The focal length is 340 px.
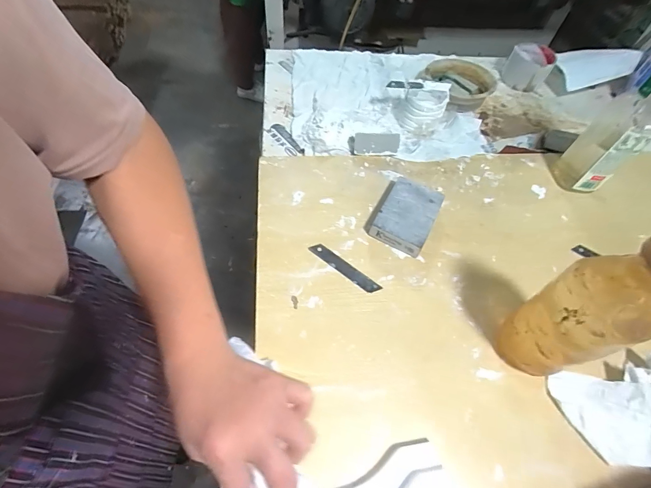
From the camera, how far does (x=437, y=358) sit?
0.371m

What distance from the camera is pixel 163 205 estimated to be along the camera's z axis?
0.289m

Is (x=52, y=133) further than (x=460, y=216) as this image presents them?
No

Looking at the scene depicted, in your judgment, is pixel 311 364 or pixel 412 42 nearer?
pixel 311 364

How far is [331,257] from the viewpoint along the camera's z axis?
16.89 inches

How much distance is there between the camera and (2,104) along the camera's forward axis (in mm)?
181

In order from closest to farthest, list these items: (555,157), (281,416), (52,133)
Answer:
1. (52,133)
2. (281,416)
3. (555,157)

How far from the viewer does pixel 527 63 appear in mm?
666

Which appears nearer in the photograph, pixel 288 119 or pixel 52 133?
pixel 52 133

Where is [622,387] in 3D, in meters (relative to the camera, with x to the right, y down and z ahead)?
(0.305, 0.148, 0.348)

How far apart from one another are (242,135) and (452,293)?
1.768 metres

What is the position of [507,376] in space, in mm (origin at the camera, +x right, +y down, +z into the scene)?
(195, 142, 363)

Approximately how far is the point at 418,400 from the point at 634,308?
19.9 cm

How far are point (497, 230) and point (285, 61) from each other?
1.703ft

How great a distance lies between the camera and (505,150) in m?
0.547

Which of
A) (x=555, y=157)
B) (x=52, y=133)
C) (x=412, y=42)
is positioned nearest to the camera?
(x=52, y=133)

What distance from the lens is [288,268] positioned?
0.414m

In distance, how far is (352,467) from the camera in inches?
11.87

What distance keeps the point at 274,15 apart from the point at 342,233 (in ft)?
2.955

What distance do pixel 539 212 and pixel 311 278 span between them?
0.351 metres

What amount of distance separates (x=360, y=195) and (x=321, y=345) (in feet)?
0.725

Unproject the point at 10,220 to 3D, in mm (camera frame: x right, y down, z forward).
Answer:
(-170, -12, 183)

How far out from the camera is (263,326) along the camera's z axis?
0.373 metres
